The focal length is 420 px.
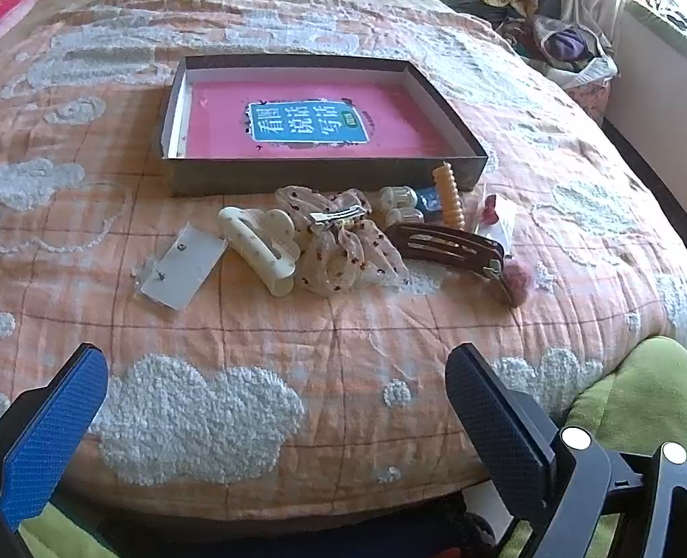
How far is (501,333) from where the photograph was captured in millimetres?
318

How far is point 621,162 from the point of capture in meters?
0.550

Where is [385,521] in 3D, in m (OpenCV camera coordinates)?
(0.048, 0.226, 0.339)

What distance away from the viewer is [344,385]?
0.273 m

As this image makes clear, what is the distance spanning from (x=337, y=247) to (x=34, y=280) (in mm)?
234

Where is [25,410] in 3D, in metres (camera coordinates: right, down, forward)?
(-0.066, 0.031, 0.067)

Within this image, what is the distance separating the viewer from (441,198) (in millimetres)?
345

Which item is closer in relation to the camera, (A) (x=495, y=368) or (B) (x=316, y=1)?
(A) (x=495, y=368)

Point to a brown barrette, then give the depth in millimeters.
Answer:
[450,248], 339 millimeters

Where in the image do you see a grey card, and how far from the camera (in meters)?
(180, 265), 0.283 meters

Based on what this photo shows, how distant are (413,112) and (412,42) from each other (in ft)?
0.970

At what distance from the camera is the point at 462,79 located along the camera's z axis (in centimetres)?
60.1

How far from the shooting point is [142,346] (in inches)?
9.88

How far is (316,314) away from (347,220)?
7.1 cm

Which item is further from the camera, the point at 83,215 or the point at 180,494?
the point at 83,215

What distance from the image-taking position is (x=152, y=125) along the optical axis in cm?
38.5

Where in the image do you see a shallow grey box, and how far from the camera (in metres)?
(321, 174), 0.346 metres

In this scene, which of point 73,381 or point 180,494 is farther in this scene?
point 180,494

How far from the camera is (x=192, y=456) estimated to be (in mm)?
238

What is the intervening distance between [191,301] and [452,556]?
31.4 cm

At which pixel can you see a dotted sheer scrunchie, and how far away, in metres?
[342,244], 0.292 metres

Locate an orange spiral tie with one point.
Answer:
[449, 194]
